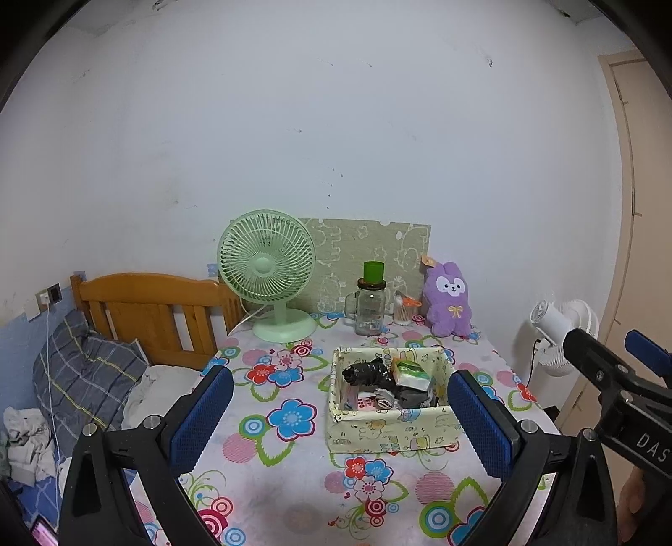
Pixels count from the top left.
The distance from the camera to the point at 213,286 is 0.73 m.
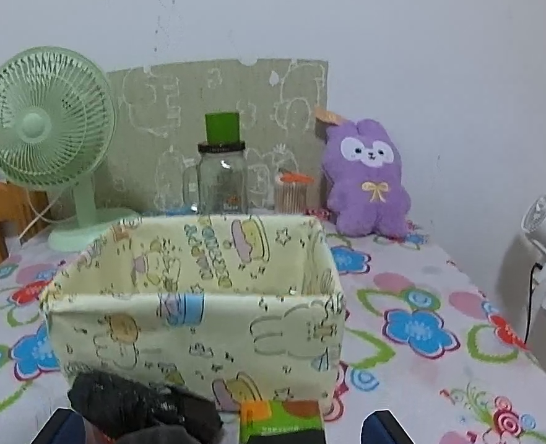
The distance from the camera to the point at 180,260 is 0.36 m.
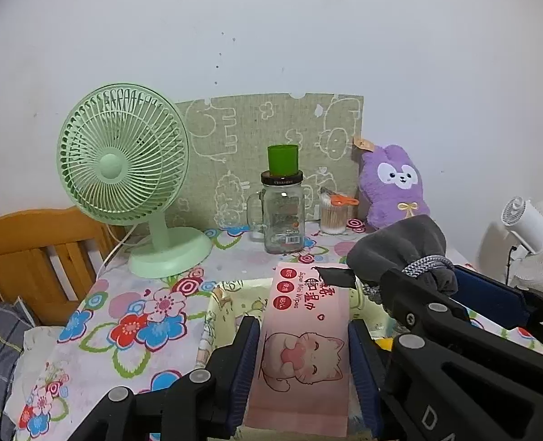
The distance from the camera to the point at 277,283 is 0.14 m.
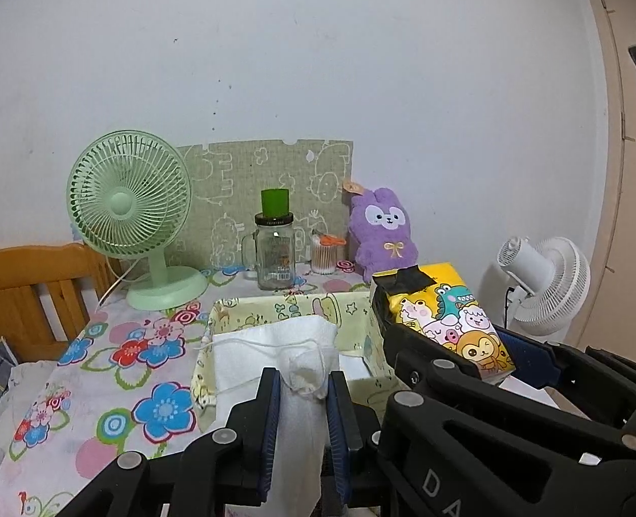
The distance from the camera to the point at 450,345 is 0.12 m.
